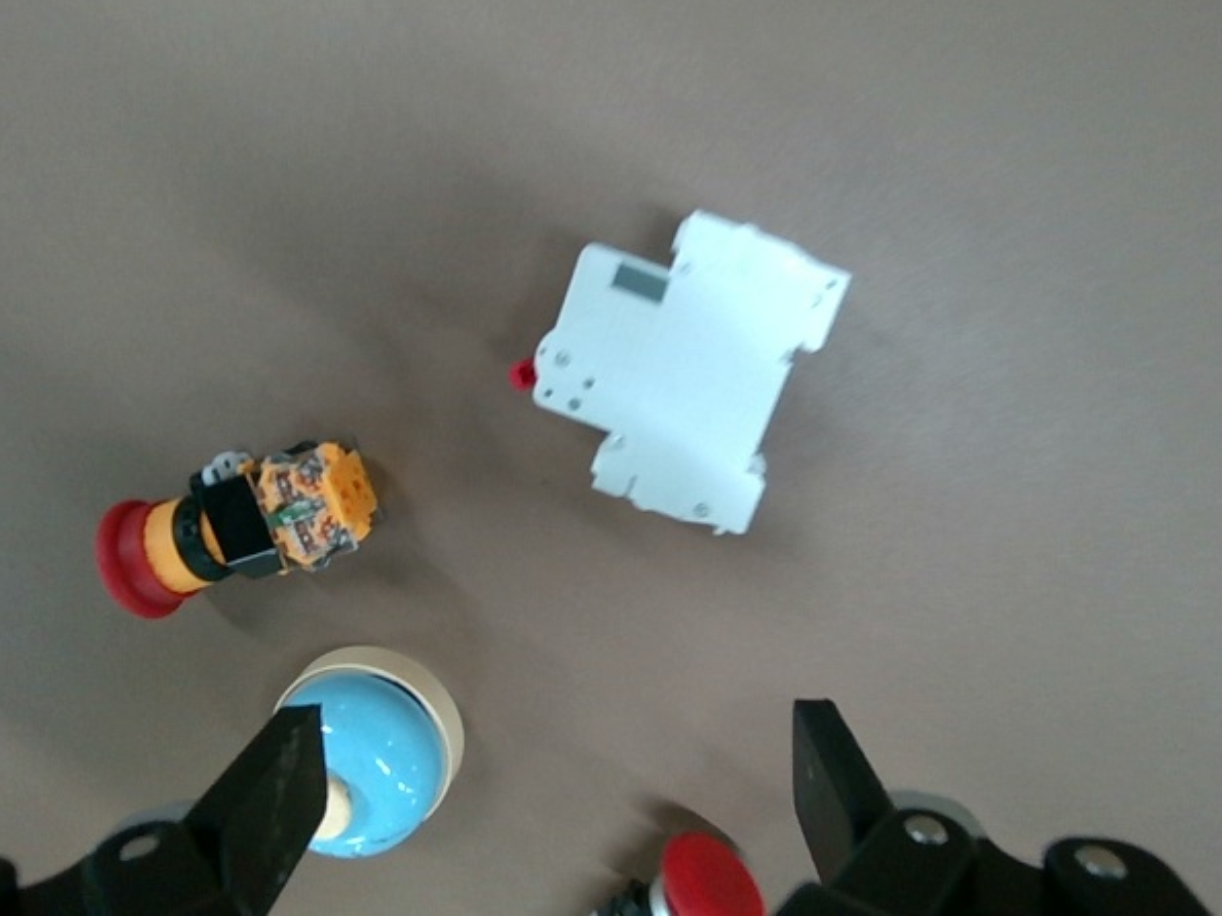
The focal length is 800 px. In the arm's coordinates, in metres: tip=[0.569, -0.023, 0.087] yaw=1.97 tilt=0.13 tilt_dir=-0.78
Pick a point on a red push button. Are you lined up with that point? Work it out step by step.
Red push button: at (709, 880)
Where the gripper would land: (607, 566)
Error right in the image: about 0.032 m
Error up in the image: about -0.093 m
Image right, in the arm's axes = (cos(yaw), sin(yaw)) = (cos(1.97), sin(1.97)) = (-0.389, 0.921)
Image up, in the arm's axes = (-sin(yaw), cos(yaw)) = (-0.921, -0.389)
Move = error right * image right + error up * image up = 0.032 * (-0.389, 0.921) + (-0.093) * (-0.921, -0.389) = (0.073, 0.066) m
Goal = tip + move = (0.569, -0.023) + (0.073, 0.066) = (0.642, 0.043) m
Distance to move = sqrt(0.073^2 + 0.066^2) = 0.098 m
Lined up (within 0.02 m)? 0.098 >= 0.02, so no
